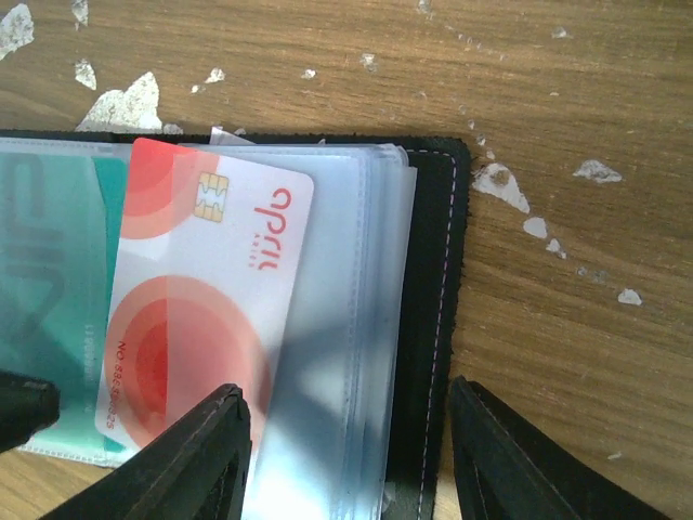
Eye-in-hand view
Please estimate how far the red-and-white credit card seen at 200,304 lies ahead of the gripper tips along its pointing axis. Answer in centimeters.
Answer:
1.9
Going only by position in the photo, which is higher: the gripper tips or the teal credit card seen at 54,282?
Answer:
the teal credit card seen at 54,282
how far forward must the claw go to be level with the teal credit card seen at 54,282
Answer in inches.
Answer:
1.4
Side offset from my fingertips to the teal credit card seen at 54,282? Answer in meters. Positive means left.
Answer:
0.086
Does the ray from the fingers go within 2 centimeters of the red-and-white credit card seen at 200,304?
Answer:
no
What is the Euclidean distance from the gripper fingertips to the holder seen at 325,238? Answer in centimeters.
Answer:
3.8
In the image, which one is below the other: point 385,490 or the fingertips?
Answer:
point 385,490
